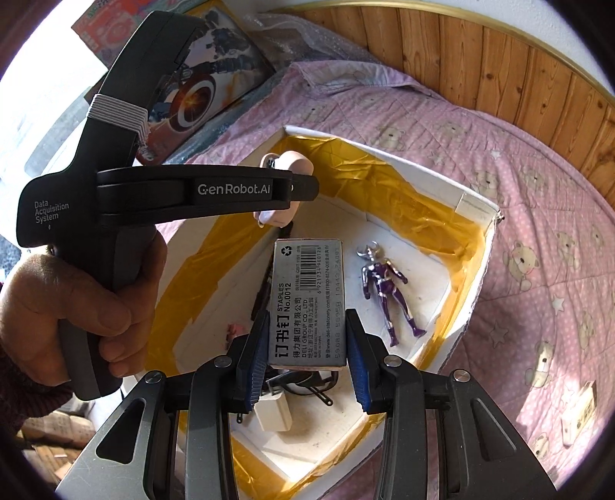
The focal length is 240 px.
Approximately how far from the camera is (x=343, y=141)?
0.632 ft

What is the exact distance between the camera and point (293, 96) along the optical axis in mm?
468

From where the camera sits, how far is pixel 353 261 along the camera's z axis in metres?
0.269

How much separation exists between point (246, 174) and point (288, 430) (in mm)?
246

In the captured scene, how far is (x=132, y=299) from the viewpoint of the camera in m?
0.097

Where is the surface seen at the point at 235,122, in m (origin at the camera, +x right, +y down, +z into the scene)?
(-0.156, -0.297, 0.459)

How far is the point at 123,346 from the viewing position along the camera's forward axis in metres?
0.093

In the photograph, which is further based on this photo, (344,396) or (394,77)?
(394,77)

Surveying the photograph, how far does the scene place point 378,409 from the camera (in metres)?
0.063

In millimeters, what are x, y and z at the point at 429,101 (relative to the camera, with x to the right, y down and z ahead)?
(264, -325, 374)

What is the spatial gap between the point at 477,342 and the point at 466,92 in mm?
475

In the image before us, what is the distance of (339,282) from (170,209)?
0.084 m

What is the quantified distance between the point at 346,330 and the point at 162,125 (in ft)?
2.064

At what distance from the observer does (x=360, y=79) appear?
0.427 meters

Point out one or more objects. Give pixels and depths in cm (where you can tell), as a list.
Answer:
- white box (477, 269)
- white charger (273, 415): 18.9 cm
- stapler (288, 162): 15.8 cm

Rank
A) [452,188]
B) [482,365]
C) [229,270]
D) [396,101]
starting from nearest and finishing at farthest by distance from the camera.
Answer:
[452,188] < [482,365] < [229,270] < [396,101]

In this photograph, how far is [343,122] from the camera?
394 mm

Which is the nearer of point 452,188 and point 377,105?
point 452,188
